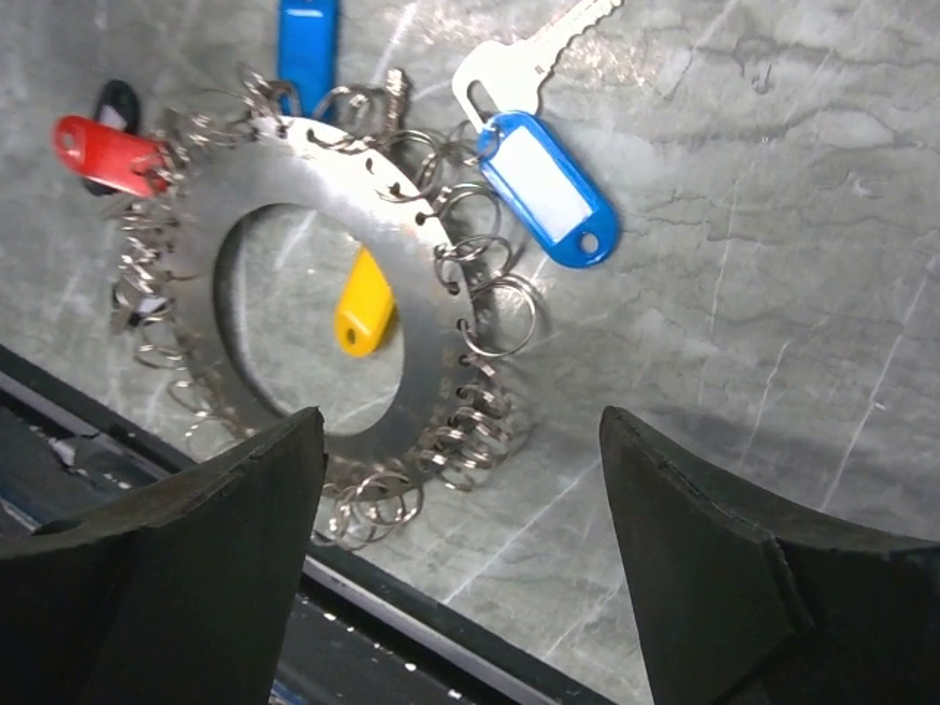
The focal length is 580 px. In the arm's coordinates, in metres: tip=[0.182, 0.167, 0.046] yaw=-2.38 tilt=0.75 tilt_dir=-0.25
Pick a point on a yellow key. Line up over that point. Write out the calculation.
Yellow key: pixel (363, 301)
Where the gripper would land: (518, 380)
Gap right in the image ~ -0.054 m
Gap up in the image ~ 0.022 m
Image right, in the arm's axes = (cos(yaw), sin(yaw)) = (cos(-2.38), sin(-2.38)) = (-0.724, -0.690)
Image up, in the arm's axes = (-sin(yaw), cos(yaw)) = (0.690, -0.724)
Move = gap right * image right + gap up * image up = -0.054 * (-0.724, -0.690) + 0.022 * (0.690, -0.724) = (0.054, 0.021) m
New position = tip + move = (0.182, 0.167) + (0.054, 0.021) = (0.236, 0.188) m
Length of the move = sqrt(0.054**2 + 0.021**2) = 0.058 m
Lined up before the move (within 0.02 m)? 0.058 >= 0.02, so no
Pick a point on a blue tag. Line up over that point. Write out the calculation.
Blue tag: pixel (547, 190)
Where the gripper would land: (518, 380)
Gap right in the image ~ 0.011 m
Gap up in the image ~ 0.058 m
Image right, in the arm's axes = (cos(yaw), sin(yaw)) = (cos(-2.38), sin(-2.38)) = (-0.724, -0.690)
Image up, in the arm's axes = (-sin(yaw), cos(yaw)) = (0.690, -0.724)
Move = gap right * image right + gap up * image up = 0.011 * (-0.724, -0.690) + 0.058 * (0.690, -0.724) = (0.032, -0.050) m
New position = tip + move = (0.182, 0.167) + (0.032, -0.050) = (0.214, 0.117) m
Length of the move = sqrt(0.032**2 + (-0.050)**2) = 0.059 m
Lined up before the move (within 0.02 m)? 0.059 >= 0.02, so no
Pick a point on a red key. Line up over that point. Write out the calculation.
Red key: pixel (103, 147)
Where the gripper would land: (518, 380)
Gap right in the image ~ -0.164 m
Gap up in the image ~ 0.075 m
Image right, in the arm's axes = (cos(yaw), sin(yaw)) = (cos(-2.38), sin(-2.38)) = (-0.724, -0.690)
Image up, in the arm's axes = (-sin(yaw), cos(yaw)) = (0.690, -0.724)
Move = gap right * image right + gap up * image up = -0.164 * (-0.724, -0.690) + 0.075 * (0.690, -0.724) = (0.170, 0.059) m
New position = tip + move = (0.182, 0.167) + (0.170, 0.059) = (0.352, 0.226) m
Length of the move = sqrt(0.170**2 + 0.059**2) = 0.180 m
Lined up before the move (within 0.02 m)? 0.180 >= 0.02, so no
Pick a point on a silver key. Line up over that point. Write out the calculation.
Silver key: pixel (536, 50)
Where the gripper would land: (518, 380)
Gap right in the image ~ 0.005 m
Gap up in the image ~ 0.093 m
Image right, in the arm's axes = (cos(yaw), sin(yaw)) = (cos(-2.38), sin(-2.38)) = (-0.724, -0.690)
Image up, in the arm's axes = (-sin(yaw), cos(yaw)) = (0.690, -0.724)
Move = gap right * image right + gap up * image up = 0.005 * (-0.724, -0.690) + 0.093 * (0.690, -0.724) = (0.061, -0.071) m
New position = tip + move = (0.182, 0.167) + (0.061, -0.071) = (0.243, 0.096) m
Length of the move = sqrt(0.061**2 + (-0.071)**2) = 0.094 m
Lined up before the move (within 0.02 m)? 0.094 >= 0.02, so no
